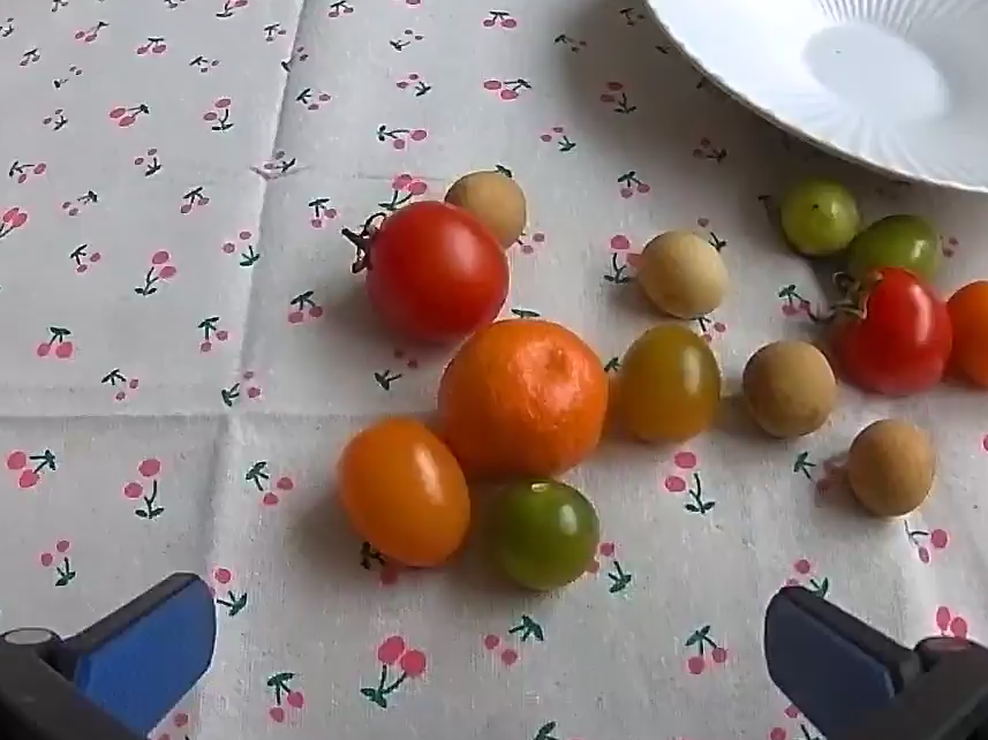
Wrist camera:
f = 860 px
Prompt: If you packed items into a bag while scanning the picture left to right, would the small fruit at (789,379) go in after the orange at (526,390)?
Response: Yes

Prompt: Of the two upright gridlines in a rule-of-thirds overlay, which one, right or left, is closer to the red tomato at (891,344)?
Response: Right

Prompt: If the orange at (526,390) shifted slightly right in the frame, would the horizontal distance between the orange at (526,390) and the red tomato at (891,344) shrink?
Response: Yes

